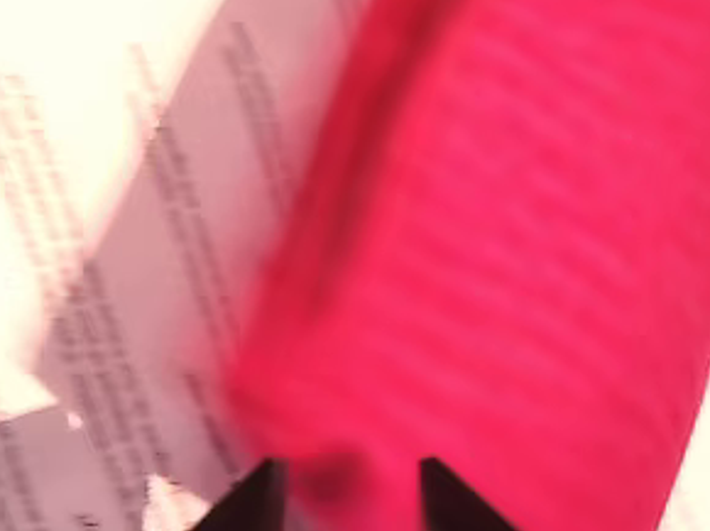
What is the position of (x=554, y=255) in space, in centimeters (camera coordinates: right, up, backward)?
(3.8, 0.2, -21.1)

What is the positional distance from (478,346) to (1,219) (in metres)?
0.087

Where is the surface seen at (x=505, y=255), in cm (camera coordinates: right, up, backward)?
(2.8, 0.2, -20.5)

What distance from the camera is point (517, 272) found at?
0.674ft

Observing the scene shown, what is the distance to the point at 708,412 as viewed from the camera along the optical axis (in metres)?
0.288

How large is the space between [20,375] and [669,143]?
0.448 feet

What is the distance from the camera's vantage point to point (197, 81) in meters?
0.221

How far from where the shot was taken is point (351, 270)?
0.189m

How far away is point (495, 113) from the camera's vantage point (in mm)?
208

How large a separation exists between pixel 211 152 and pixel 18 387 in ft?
0.198

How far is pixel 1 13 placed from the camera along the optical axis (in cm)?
20.0

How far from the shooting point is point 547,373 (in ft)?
0.674

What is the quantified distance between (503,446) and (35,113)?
10.4cm

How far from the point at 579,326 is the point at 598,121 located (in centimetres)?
4.2

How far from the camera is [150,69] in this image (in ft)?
0.708

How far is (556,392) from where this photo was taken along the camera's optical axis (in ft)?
0.677

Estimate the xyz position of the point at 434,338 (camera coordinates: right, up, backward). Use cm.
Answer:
(1.4, -1.3, -19.4)
